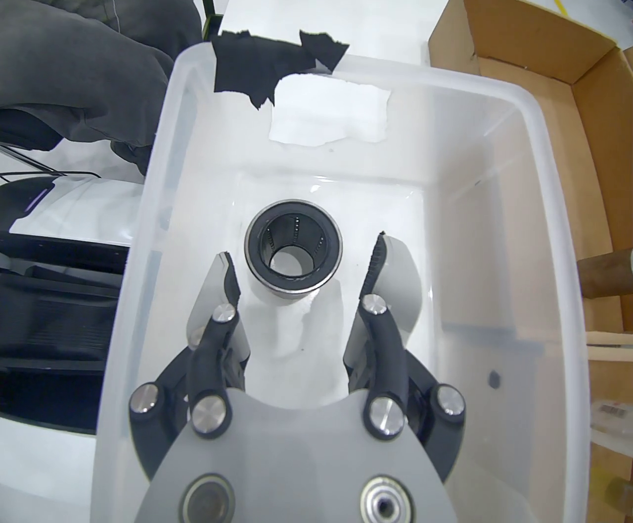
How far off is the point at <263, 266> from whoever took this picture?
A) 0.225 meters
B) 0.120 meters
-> B) 0.120 meters
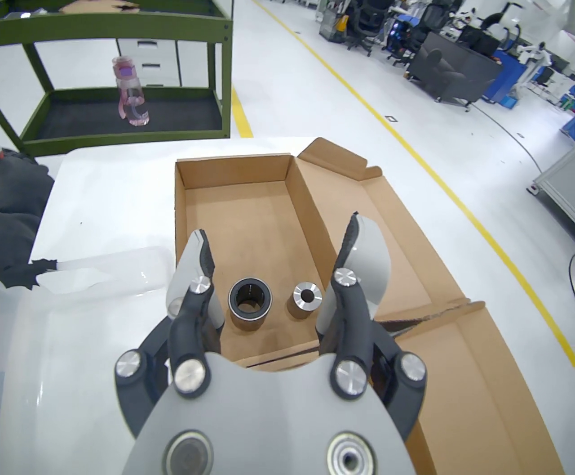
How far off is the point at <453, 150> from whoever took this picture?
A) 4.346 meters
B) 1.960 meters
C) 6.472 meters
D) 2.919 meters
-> B) 1.960 meters
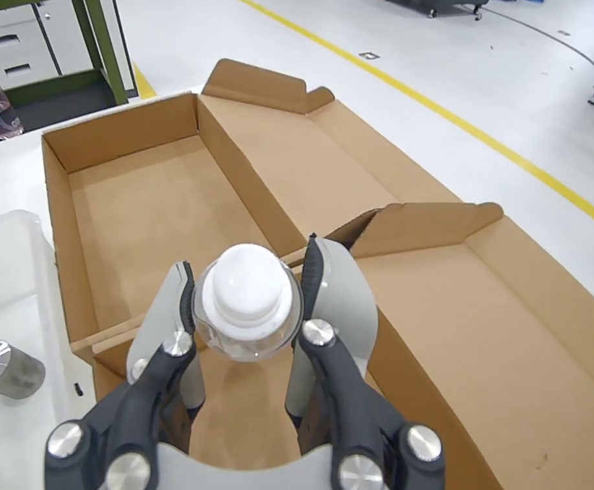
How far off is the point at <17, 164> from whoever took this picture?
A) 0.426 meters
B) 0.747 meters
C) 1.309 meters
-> A) 0.426 meters
